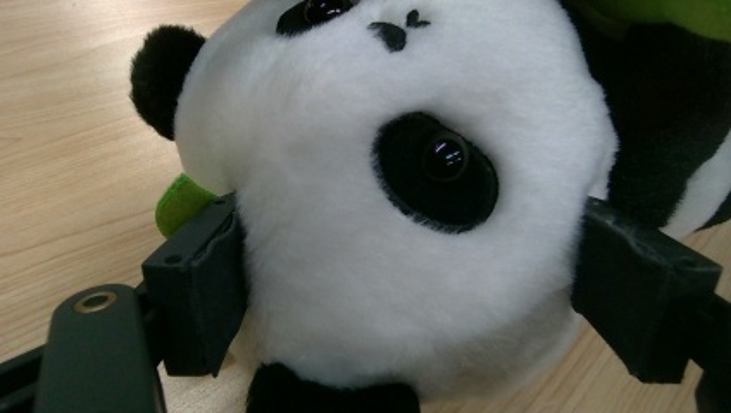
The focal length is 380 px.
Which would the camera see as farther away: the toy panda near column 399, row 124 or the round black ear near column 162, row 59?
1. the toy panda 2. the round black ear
2. the round black ear

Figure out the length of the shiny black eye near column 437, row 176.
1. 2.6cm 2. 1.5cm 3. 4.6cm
1. 2.6cm

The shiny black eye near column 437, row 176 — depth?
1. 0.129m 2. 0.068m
2. 0.068m

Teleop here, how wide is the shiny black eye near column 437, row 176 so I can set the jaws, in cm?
1.8cm.

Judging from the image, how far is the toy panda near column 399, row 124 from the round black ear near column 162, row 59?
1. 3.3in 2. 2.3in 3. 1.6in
1. 3.3in

